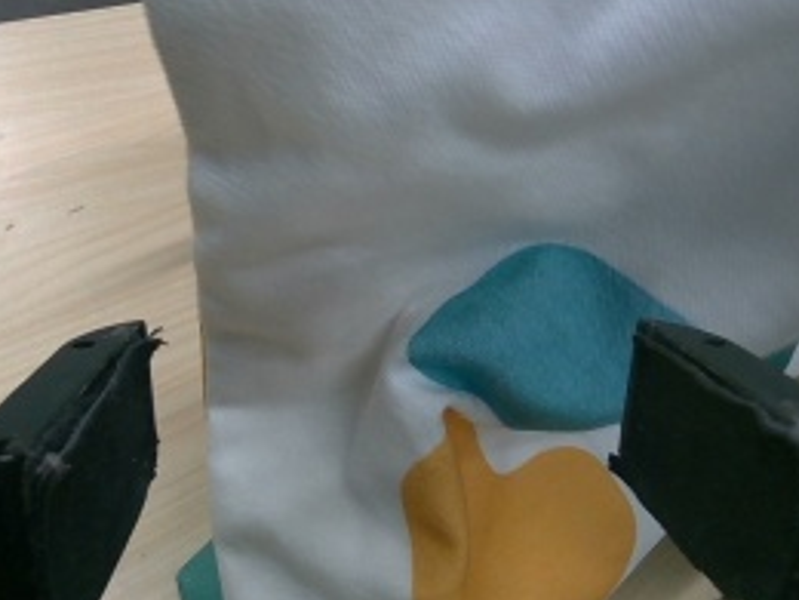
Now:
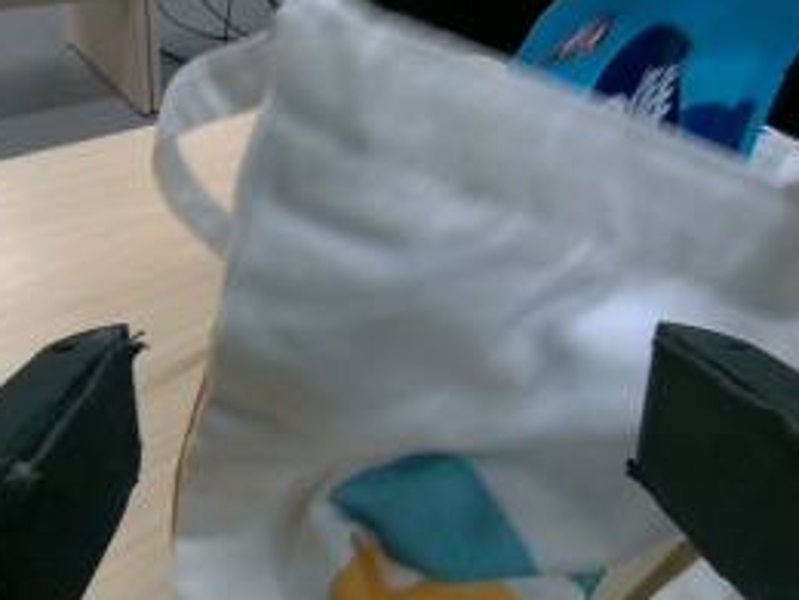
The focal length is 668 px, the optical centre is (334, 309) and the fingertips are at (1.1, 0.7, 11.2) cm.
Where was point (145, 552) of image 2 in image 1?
[187, 426]
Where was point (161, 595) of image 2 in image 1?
[200, 472]
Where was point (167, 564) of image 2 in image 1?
[204, 439]
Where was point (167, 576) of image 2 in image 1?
[204, 453]
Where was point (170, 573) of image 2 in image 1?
[206, 450]
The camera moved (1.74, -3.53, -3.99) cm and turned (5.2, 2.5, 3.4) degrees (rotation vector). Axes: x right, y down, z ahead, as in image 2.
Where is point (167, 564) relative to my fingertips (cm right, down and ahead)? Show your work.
Match in image 1: (204, 439)
Lens distortion: small
With the camera's turn undone = (204, 439) rotated by (-5.2, -2.5, -3.4) degrees = (180, 513)
Disparity in y = 513 − 564 = -51 px
Pixels from centre = 513 − 309 = 204 px
Depth = (focal length × move down − pixels from centre × move ahead) / disparity = (668 × (-3.53) − 204 × (-3.99)) / (-51) = (-2358.04 − (-813.96)) / (-51) = -1544.08 / (-51) = 30.3 cm
Right of the camera = (x − centre x) × depth / focal length = (167 − 334) × 30.3 / 668 = -7.6 cm
Down from the camera = (y − centre y) × depth / focal length = (564 − 309) × 30.3 / 668 = 11.6 cm
From the fingertips = (right, down, depth) − fingertips = (-7.6, 11.6, 30.3) − (1.1, 0.7, 11.2) = (-8.7, 10.9, 19.1) cm
Between the fingers? no
